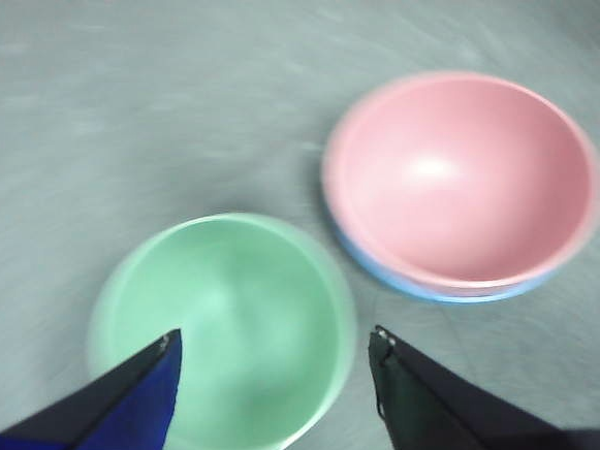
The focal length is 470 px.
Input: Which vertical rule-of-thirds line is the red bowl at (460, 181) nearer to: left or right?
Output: Right.
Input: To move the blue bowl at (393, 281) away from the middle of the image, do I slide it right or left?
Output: Right.
